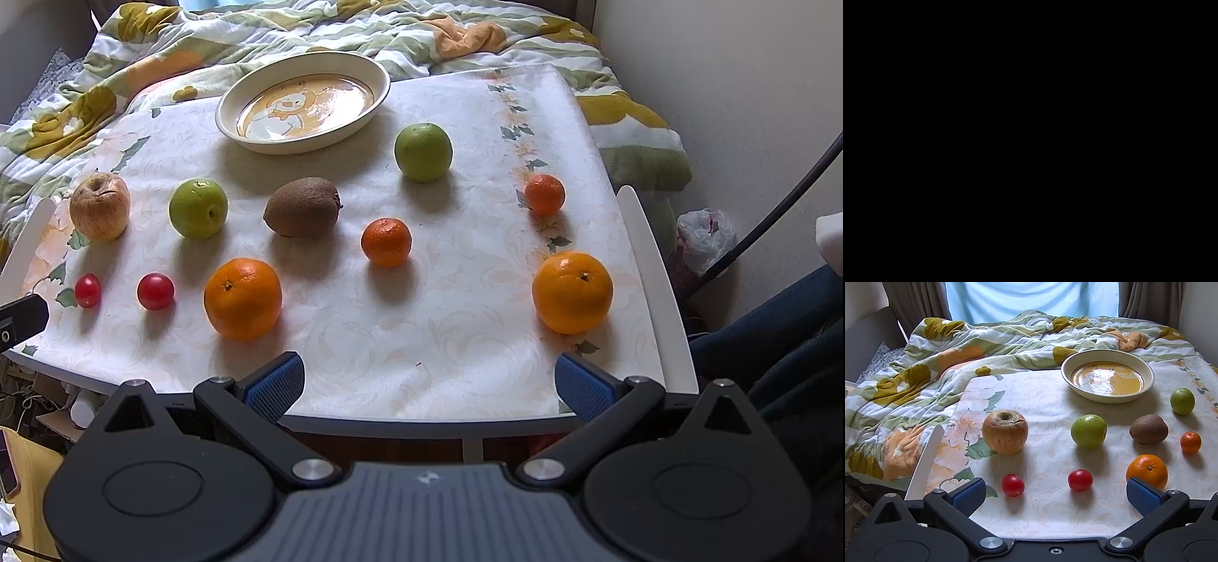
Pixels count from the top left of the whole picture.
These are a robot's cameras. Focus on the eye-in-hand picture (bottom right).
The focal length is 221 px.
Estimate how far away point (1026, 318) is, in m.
1.250
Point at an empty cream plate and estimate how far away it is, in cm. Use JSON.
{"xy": [1108, 379], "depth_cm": 46.3}
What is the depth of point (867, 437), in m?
0.658
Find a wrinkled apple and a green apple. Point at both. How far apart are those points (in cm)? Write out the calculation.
Wrinkled apple: at (1005, 431), depth: about 30.3 cm
Green apple: at (1089, 430), depth: about 31.3 cm
Difference in the image plane: about 11.8 cm
Depth difference = 31.3 - 30.3 = 1.0 cm
Total distance = sqrt(difference in the image plane^2 + depth difference^2) = sqrt(11.8^2 + 1.0^2) = 11.8 cm
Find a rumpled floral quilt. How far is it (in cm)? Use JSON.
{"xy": [909, 377], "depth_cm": 86.1}
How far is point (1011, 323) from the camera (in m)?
1.240
